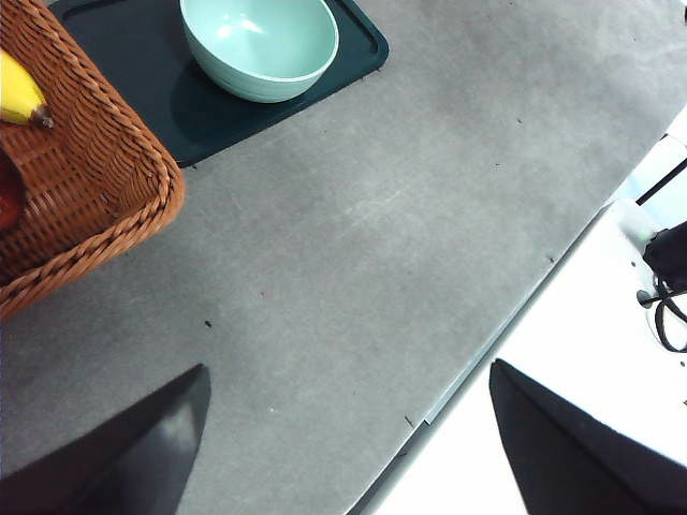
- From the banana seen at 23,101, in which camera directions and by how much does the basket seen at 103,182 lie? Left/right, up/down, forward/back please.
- right: 3.4 centimetres, down: 4.5 centimetres, forward: 2.9 centimetres
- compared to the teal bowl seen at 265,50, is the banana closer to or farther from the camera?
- closer
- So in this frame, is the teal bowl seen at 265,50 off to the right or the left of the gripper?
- left
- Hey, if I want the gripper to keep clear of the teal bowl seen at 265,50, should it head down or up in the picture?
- down
